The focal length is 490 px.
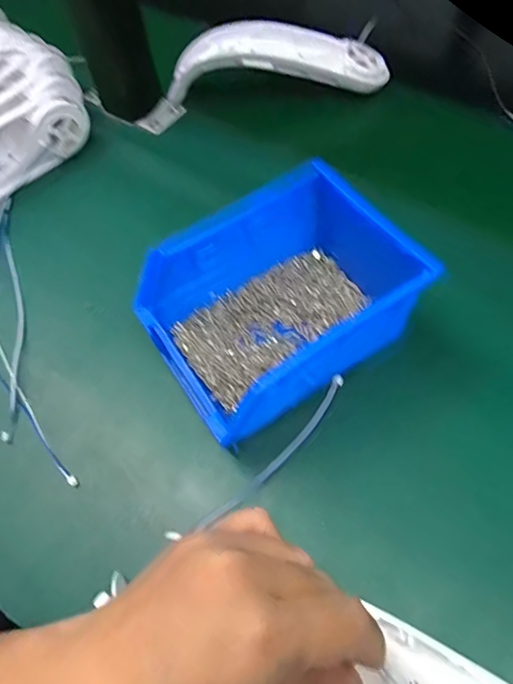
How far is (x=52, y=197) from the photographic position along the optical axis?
410 mm

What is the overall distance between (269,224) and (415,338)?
12.2 centimetres

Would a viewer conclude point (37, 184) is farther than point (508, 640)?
Yes

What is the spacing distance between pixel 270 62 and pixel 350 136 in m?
0.12

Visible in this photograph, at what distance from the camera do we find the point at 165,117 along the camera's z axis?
44.0cm

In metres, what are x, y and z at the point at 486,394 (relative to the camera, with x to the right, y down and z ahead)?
(0.142, 0.032, 0.301)

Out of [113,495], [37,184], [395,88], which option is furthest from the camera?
[395,88]

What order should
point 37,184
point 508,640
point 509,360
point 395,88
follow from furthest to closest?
point 395,88
point 37,184
point 509,360
point 508,640

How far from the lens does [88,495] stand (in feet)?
0.91

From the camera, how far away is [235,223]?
28.3 cm

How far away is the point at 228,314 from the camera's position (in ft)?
1.03

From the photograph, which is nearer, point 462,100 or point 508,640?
point 508,640

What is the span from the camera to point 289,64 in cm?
41.7

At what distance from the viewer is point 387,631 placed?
0.20 metres

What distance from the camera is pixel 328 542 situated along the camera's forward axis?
0.26m

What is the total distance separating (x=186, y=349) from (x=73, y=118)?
246 millimetres

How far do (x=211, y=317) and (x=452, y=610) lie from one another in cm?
20.7

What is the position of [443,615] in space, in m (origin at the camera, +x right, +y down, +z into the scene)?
(0.092, 0.134, 0.238)

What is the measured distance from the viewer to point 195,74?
0.44 m

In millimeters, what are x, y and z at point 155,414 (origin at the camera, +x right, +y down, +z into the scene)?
(-63, 45, 304)

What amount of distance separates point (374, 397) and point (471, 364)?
72 millimetres

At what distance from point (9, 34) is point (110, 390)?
36.2 centimetres

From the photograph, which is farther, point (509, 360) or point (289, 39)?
point (289, 39)
